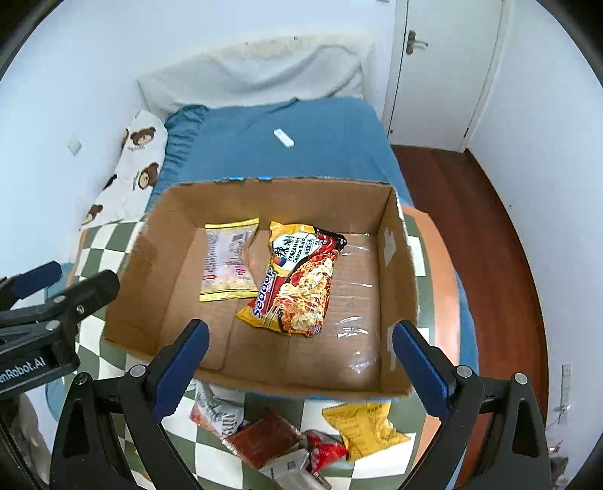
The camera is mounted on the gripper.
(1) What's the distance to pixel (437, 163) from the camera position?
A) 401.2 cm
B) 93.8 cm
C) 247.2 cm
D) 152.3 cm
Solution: D
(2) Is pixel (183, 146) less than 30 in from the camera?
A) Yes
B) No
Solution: B
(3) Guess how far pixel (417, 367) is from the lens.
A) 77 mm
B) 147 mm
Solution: A
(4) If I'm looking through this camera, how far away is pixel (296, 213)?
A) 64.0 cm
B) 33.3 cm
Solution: B
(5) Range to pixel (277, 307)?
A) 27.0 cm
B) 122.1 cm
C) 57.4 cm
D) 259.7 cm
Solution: A
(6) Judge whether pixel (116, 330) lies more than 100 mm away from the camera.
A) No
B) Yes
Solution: B
